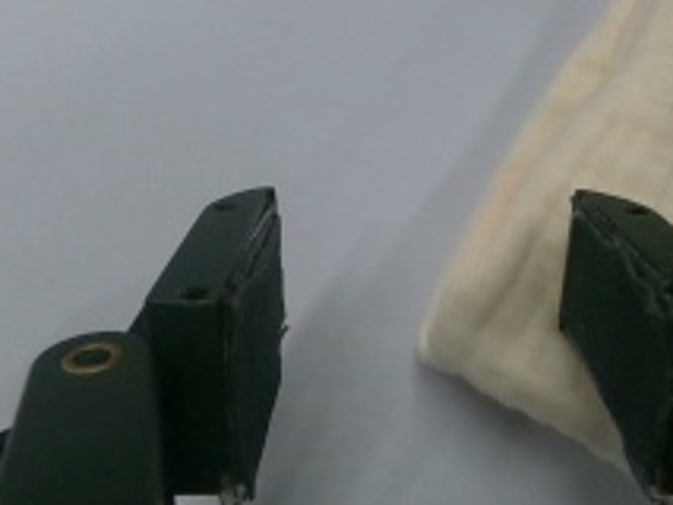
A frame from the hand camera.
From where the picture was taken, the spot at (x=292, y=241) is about 13.9 cm away.
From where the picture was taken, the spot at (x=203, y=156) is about 14.8 cm away.
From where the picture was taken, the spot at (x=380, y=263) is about 13.7 cm away.
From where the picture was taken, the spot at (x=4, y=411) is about 12.4 cm away.
